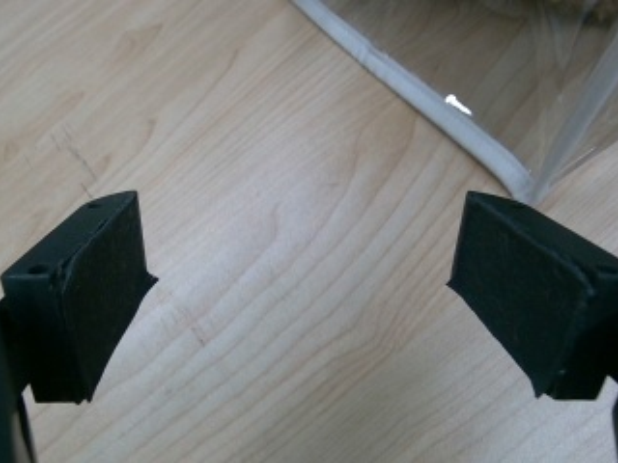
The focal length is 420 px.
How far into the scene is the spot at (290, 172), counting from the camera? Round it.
21 cm
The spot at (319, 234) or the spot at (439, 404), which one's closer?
the spot at (439, 404)
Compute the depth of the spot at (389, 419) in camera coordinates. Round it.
16 cm
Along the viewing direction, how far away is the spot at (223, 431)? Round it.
17 cm
